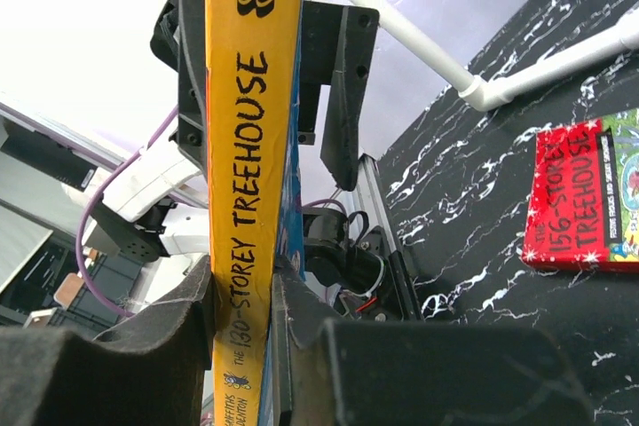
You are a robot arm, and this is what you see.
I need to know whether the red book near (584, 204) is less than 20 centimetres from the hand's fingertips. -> No
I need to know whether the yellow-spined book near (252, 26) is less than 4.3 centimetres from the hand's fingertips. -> No
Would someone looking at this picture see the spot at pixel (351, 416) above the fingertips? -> No
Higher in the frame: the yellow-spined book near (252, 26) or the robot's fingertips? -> The yellow-spined book near (252, 26)
